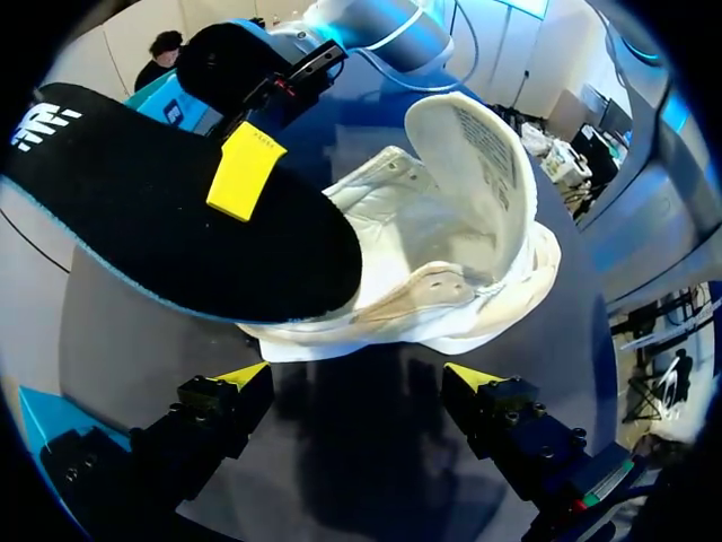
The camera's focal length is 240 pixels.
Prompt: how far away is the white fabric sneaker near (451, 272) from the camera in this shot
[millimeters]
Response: 98 millimeters

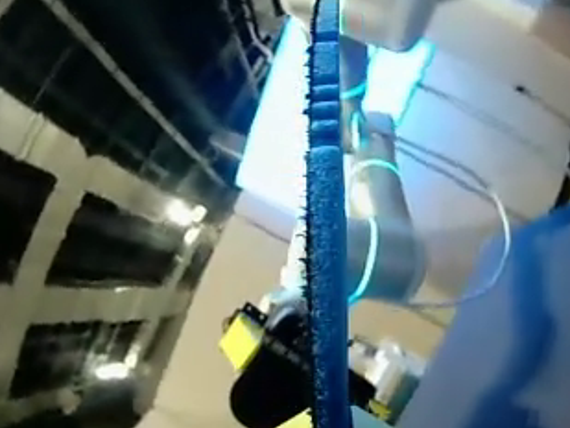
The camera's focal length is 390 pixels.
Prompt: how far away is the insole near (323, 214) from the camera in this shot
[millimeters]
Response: 77 millimeters

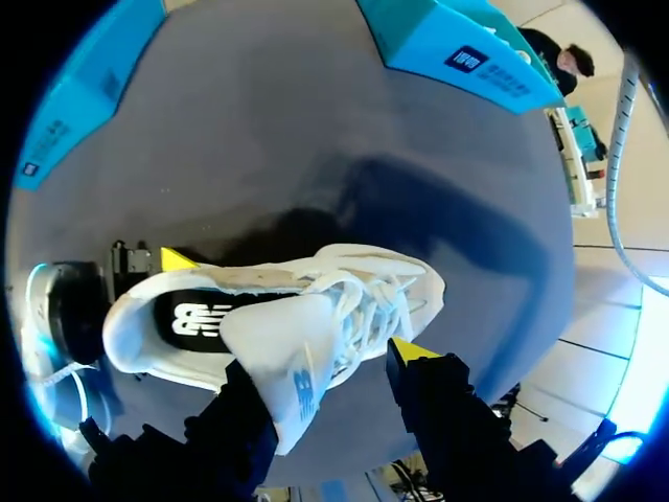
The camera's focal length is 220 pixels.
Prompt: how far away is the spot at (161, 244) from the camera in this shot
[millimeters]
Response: 167 millimeters

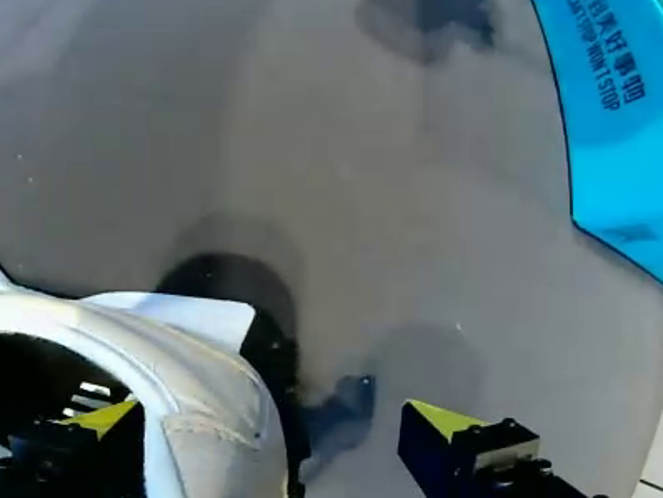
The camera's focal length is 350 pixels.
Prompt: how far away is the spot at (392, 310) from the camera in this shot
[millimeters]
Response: 175 millimeters

